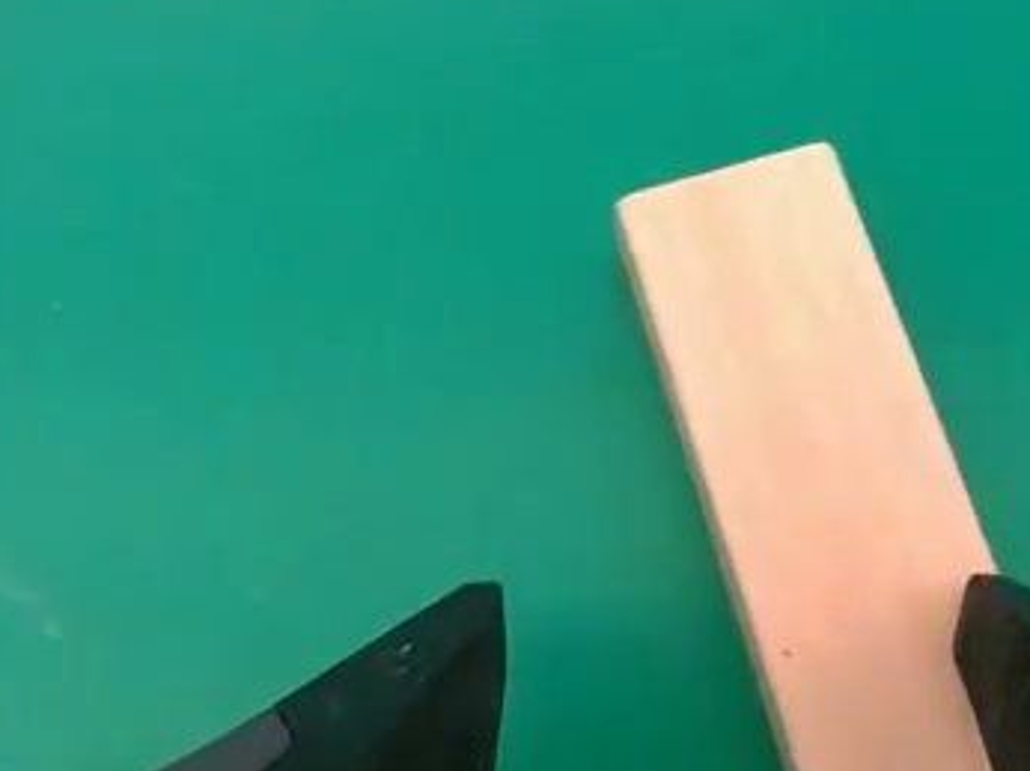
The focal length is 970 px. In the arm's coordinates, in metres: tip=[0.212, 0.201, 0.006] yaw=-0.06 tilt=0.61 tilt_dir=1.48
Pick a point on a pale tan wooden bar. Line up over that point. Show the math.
Pale tan wooden bar: pixel (829, 549)
Where the gripper would land: (716, 647)
Offset right in the image ≈ 0.013 m
Offset up in the image ≈ 0.011 m
Image right, in the arm's axes = (cos(yaw), sin(yaw)) = (cos(-0.06), sin(-0.06)) = (0.998, -0.060)
Image up, in the arm's axes = (-sin(yaw), cos(yaw)) = (0.060, 0.998)
Move = offset right * image right + offset up * image up = 0.013 * (0.998, -0.060) + 0.011 * (0.060, 0.998) = (0.014, 0.010) m
Target = tip + move = (0.212, 0.201) + (0.014, 0.010) = (0.226, 0.211) m
Distance to move = sqrt(0.014^2 + 0.010^2) = 0.017 m
Lined up before moving (within 0.02 m)? 0.017 < 0.02, so yes
